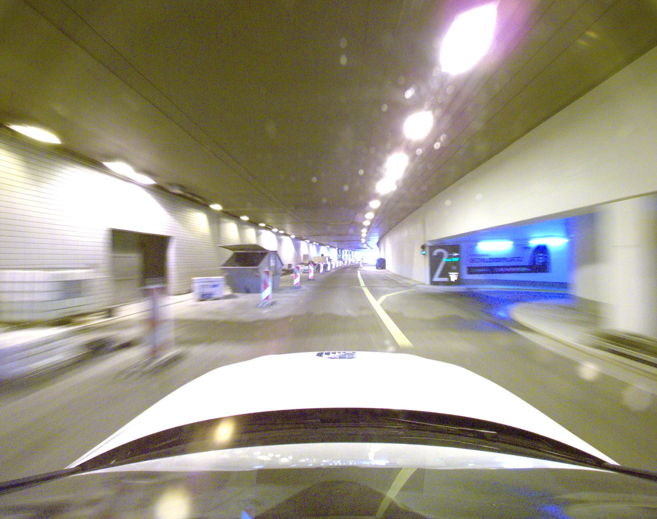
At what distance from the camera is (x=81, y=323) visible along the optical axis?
5938 millimetres

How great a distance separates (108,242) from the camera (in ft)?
25.6

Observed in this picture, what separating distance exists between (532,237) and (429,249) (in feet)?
17.0

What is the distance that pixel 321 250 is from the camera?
50.9m

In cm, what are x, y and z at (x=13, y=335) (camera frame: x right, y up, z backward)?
(-427, -102, -328)

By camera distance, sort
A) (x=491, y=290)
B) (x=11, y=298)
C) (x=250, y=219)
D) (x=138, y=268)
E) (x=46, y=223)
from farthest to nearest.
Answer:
(x=250, y=219) → (x=491, y=290) → (x=138, y=268) → (x=46, y=223) → (x=11, y=298)

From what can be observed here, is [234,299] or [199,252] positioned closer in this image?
[234,299]

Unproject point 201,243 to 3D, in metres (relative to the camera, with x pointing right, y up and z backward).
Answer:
(-6.74, 0.73, -12.54)

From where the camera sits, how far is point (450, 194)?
10114mm

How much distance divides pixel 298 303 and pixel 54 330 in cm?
581

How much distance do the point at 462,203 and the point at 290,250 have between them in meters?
23.6

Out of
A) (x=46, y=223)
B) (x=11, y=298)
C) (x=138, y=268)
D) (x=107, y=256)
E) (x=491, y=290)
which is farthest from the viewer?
(x=491, y=290)

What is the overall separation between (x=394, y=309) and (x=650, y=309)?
4761 mm

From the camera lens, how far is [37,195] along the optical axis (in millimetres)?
5879

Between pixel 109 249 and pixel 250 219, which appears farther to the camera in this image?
pixel 250 219

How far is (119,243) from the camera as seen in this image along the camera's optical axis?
8293 mm

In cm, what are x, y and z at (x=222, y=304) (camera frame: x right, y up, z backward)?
(-385, -159, -856)

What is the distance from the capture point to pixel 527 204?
5888mm

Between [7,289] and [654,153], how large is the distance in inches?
447

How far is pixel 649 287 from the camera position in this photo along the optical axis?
3.64 metres

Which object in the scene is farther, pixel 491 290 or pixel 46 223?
pixel 491 290

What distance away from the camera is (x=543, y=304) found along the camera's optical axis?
296 inches

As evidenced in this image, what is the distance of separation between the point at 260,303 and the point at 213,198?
662cm
